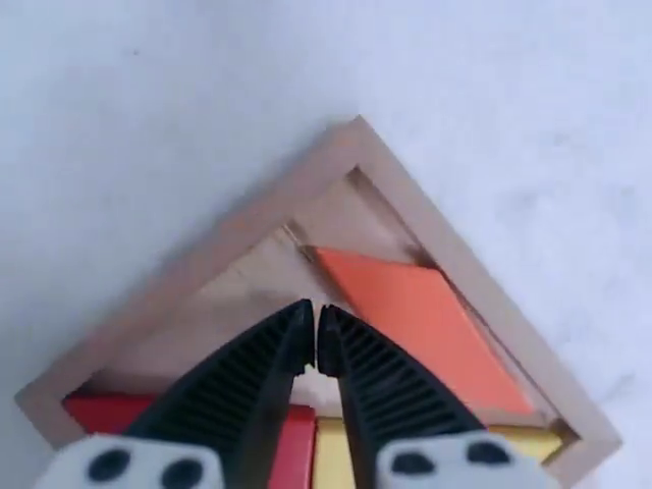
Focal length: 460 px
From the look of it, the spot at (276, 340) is 11.0 cm from the camera.
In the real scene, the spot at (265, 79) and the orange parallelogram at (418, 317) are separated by 7.8 cm, point to point.
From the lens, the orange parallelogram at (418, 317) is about 12.4 cm away.
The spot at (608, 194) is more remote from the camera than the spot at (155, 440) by 5.4 cm.
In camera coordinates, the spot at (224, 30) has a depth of 12.6 cm.
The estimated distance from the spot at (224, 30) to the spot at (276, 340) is 8.5 cm.
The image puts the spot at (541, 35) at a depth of 13.0 cm.
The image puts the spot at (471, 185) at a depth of 13.1 cm.
